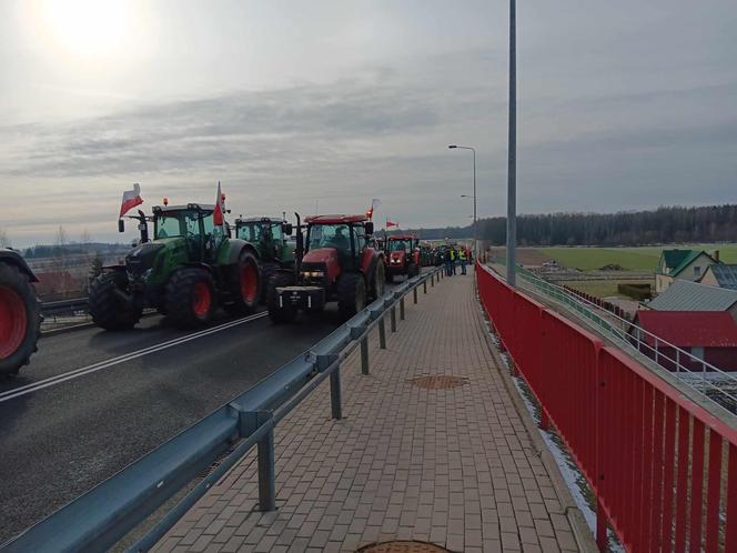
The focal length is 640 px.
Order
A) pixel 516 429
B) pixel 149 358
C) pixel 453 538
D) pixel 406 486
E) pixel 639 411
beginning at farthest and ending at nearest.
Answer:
pixel 149 358 > pixel 516 429 > pixel 406 486 > pixel 453 538 > pixel 639 411

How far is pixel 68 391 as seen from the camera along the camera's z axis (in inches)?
325

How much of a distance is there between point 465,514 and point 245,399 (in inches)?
66.5

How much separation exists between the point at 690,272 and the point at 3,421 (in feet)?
269

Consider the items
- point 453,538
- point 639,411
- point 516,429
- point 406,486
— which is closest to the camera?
point 639,411

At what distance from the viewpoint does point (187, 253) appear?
49.6 feet

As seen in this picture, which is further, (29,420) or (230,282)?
(230,282)

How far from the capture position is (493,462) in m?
5.26

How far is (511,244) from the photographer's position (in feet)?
48.6

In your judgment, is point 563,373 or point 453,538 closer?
point 453,538

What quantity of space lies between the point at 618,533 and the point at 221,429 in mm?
2334

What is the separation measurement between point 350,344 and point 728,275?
7242cm

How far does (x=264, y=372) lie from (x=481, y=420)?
13.0ft

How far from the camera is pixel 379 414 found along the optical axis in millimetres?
6965

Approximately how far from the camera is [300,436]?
20.4 feet

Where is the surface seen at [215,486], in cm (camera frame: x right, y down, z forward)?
(-118, 163, 493)

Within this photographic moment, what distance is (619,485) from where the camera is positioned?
133 inches

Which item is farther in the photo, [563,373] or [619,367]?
[563,373]

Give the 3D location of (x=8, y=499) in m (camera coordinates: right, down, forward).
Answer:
(-2.78, 1.71, 4.89)

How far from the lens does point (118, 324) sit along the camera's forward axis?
14.1 meters

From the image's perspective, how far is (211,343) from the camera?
1200 cm

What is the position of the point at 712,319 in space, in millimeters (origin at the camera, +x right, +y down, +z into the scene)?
(24488, 3046, 45281)

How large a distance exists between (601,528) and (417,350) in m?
7.66
